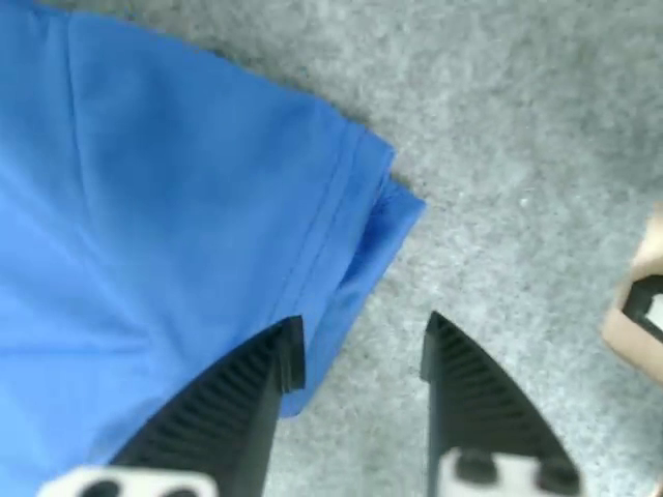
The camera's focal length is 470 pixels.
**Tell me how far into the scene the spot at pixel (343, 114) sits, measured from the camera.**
approx. 14.8 cm

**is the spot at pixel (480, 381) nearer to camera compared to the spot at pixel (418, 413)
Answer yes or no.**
yes

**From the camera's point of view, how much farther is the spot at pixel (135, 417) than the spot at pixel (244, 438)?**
approx. 9.6 cm

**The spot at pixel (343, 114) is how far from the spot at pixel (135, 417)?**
approx. 14.0 cm

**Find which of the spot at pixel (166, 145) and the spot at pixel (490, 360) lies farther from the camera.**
the spot at pixel (166, 145)

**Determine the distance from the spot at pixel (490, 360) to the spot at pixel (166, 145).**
approx. 11.5 cm

